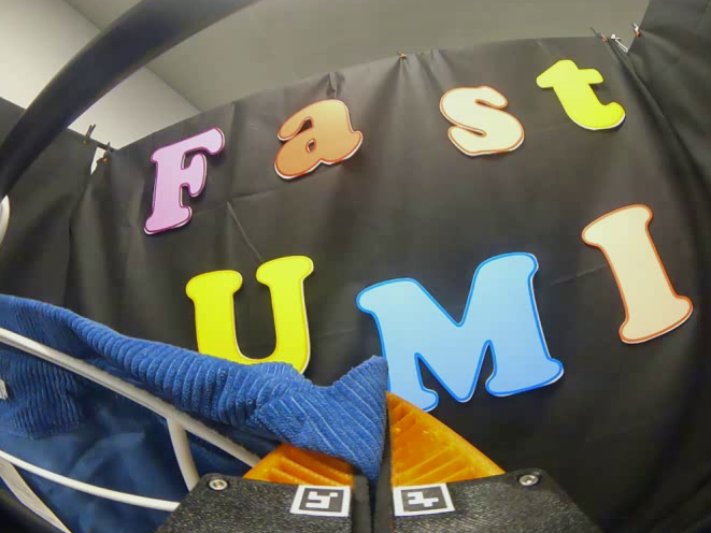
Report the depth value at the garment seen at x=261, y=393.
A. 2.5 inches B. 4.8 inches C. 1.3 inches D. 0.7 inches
B
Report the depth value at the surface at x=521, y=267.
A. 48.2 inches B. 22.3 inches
B
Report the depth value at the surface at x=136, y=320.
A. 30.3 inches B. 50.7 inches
A
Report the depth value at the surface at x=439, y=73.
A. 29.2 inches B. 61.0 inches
A
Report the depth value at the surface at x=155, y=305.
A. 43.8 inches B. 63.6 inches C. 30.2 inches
C
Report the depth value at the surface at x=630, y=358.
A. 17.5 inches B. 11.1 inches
A
